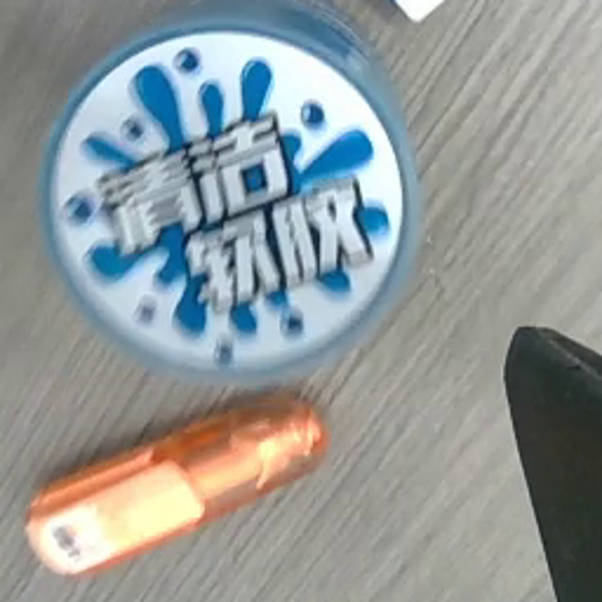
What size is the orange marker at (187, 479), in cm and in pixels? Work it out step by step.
Actual size ≈ 8.6 cm
Edges: (31, 544), (320, 425)
Apparent size = sqrt((320 - 31)^2 + (544 - 425)^2) = 313 px
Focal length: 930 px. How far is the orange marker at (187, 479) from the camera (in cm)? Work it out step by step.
Depth = focal length * actual size / apparent size = 930 * 8.6 / 313 = 25.6 cm
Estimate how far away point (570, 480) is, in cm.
12.1
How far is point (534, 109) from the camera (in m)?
0.213
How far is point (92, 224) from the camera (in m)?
0.156
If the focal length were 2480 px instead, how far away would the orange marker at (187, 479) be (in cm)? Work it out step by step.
Depth = focal length * actual size / apparent size = 2480 * 8.6 / 313 = 68.1 cm
